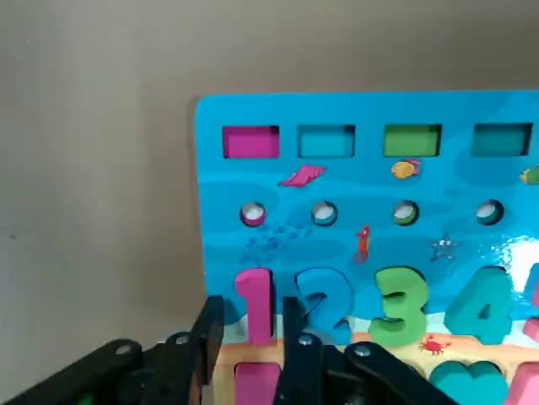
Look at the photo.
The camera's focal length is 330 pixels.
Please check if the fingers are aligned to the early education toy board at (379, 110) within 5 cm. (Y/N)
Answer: N
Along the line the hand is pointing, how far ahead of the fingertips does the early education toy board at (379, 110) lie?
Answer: 0.5 cm
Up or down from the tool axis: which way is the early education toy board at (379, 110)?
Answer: up
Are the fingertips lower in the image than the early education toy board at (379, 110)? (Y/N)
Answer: Y
